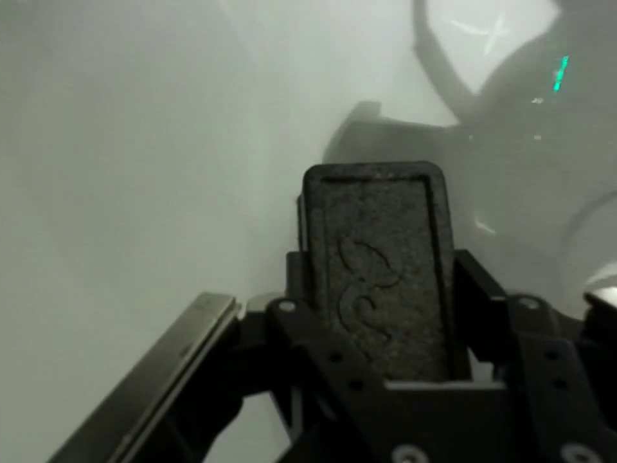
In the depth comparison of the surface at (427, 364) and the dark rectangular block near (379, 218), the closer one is the surface at (427, 364).
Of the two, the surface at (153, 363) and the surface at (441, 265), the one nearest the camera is the surface at (153, 363).
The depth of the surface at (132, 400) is 88mm.
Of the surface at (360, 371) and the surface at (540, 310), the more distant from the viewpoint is the surface at (540, 310).
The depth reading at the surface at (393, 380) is 141mm.
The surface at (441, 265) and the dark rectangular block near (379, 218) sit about 26mm from each other.
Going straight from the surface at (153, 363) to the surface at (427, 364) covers 82mm.
